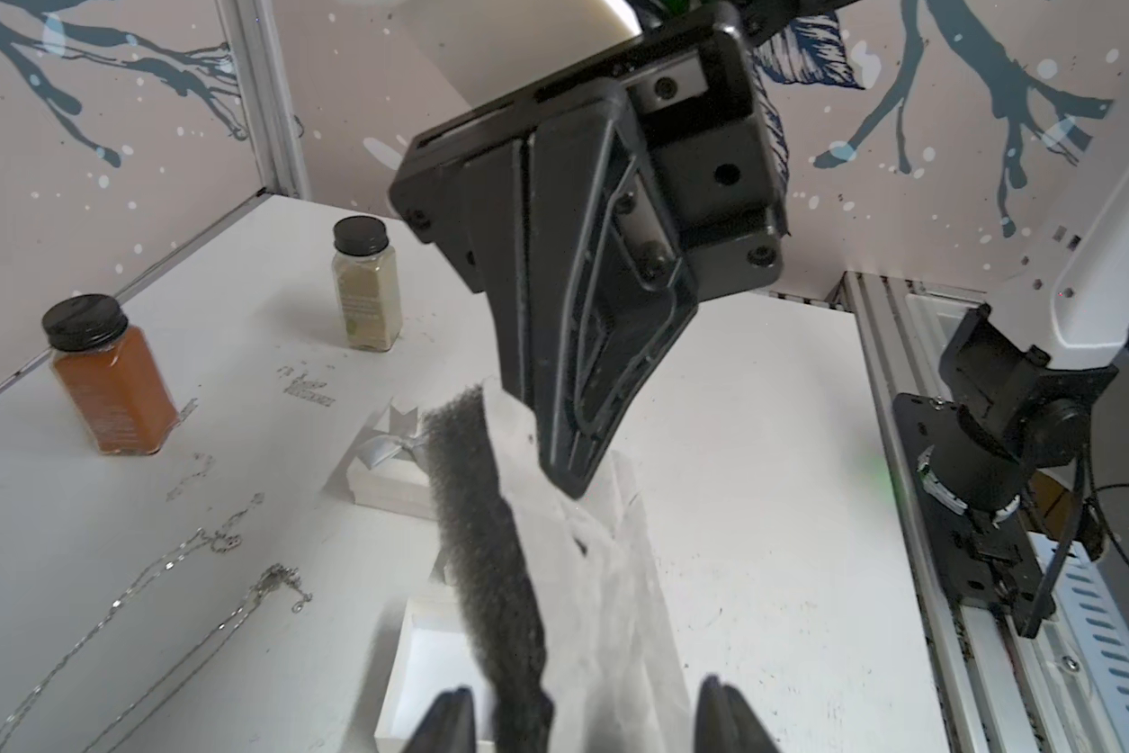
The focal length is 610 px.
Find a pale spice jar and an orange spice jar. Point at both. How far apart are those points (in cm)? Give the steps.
Pale spice jar: pixel (362, 264), depth ≈ 49.7 cm
Orange spice jar: pixel (104, 365), depth ≈ 39.3 cm
Difference in the image plane ≈ 15.1 cm
Depth difference = 49.7 − 39.3 = 10.4 cm
Straight-line distance = √(difference in the image plane² + depth difference²) = √(15.1² + 10.4²) = 18.3 cm
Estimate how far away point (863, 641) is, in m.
0.390
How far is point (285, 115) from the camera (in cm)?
75.0
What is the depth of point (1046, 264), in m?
0.350
